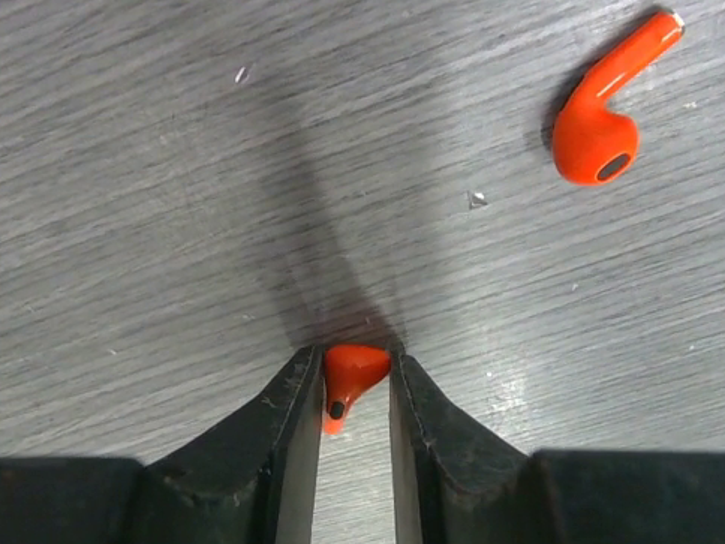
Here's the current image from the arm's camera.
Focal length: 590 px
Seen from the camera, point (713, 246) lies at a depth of 5 in.
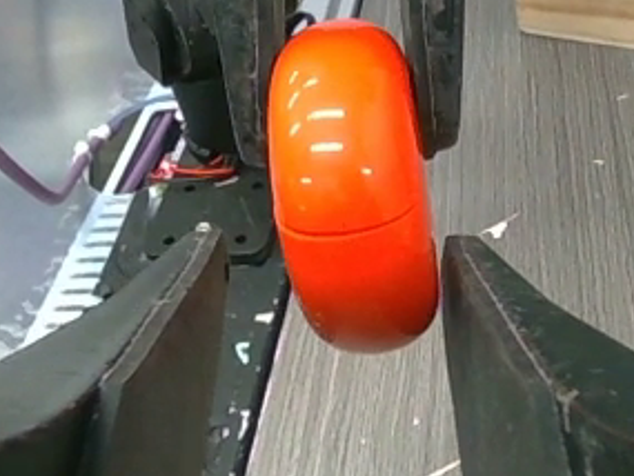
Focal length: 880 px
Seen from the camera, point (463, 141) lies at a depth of 19 in.
